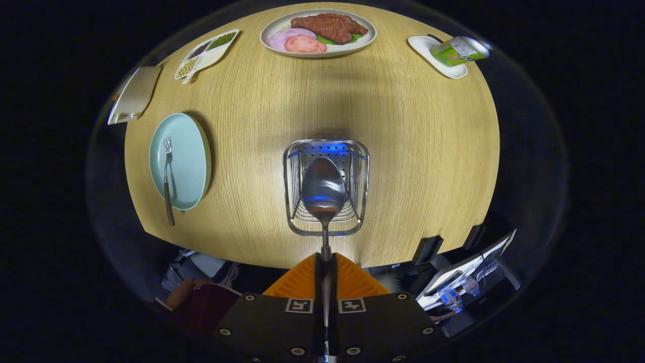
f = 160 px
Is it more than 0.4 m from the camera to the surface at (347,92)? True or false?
false
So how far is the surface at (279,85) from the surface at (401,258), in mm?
436 mm
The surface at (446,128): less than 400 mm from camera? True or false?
true
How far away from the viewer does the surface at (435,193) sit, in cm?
25 cm
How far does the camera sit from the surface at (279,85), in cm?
20 cm
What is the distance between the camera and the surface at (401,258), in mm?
302 mm
